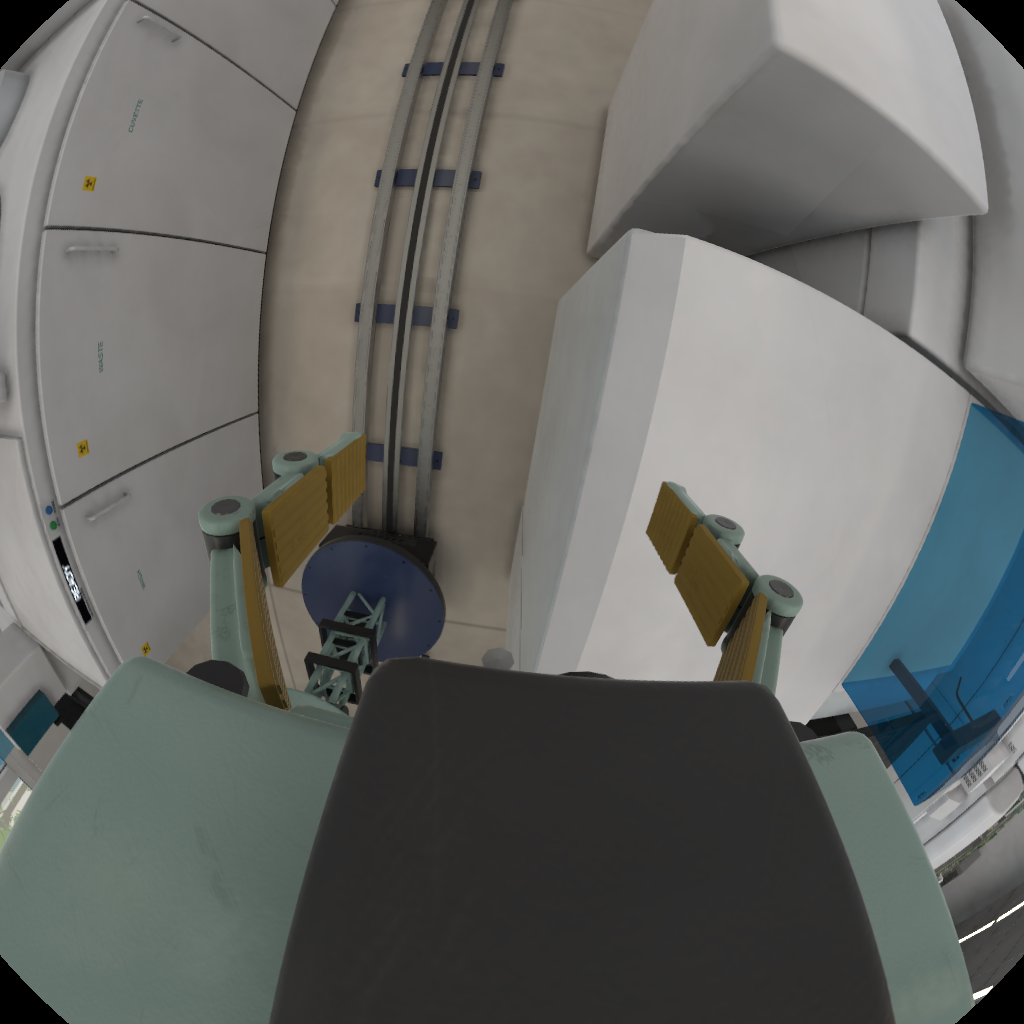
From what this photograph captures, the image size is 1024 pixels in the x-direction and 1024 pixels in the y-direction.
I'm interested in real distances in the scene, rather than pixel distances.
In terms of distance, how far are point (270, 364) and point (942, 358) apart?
1637mm

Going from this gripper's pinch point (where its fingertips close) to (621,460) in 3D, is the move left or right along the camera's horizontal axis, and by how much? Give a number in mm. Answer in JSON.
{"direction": "right", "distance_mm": 98}

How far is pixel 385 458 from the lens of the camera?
1261 millimetres

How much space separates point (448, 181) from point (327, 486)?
121.1 centimetres

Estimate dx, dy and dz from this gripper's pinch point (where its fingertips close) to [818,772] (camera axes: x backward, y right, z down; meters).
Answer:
(0.168, 0.042, 0.047)

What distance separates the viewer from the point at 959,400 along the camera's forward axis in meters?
0.280

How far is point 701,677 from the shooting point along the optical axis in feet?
1.486

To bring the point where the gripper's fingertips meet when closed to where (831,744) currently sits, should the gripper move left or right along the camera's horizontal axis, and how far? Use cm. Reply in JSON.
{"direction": "right", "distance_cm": 4.8}

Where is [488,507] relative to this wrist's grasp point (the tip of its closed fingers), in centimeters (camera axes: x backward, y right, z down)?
(-114.5, -7.8, -0.4)

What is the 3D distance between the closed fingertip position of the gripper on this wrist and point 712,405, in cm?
22.2

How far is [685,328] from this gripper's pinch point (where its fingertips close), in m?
0.217

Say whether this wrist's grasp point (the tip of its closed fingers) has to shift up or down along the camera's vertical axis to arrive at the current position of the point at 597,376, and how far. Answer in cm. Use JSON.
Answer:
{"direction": "up", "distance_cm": 12.1}

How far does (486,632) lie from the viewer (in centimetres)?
157.7

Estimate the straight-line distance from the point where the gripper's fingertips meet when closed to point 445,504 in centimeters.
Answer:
116.7

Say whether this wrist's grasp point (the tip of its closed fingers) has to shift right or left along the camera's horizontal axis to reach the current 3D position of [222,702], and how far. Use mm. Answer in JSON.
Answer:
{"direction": "left", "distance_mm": 34}

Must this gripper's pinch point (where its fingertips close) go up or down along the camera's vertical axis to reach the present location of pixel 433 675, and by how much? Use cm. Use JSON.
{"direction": "down", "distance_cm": 2.1}

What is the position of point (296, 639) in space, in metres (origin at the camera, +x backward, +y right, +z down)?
(-1.660, -1.005, 0.595)

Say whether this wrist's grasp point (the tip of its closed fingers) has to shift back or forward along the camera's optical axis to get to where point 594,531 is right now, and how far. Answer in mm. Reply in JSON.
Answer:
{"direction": "forward", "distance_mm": 188}

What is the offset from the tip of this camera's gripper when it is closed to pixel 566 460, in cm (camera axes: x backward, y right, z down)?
(-30.5, 6.9, -5.4)

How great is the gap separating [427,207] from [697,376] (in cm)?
106.6
